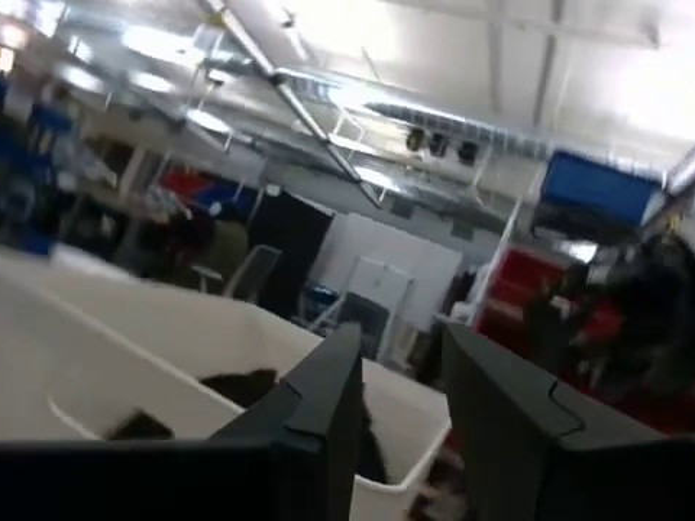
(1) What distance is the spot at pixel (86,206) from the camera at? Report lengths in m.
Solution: Roughly 3.442 m
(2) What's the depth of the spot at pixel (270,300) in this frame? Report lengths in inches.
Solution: Roughly 154.0 in
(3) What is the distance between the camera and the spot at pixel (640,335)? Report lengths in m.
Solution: Roughly 0.456 m
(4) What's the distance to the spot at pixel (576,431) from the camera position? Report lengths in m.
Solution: Roughly 0.058 m
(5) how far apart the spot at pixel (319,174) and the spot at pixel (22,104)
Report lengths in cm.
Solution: Roughly 279.9 cm
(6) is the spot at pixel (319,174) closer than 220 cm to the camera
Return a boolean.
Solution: False
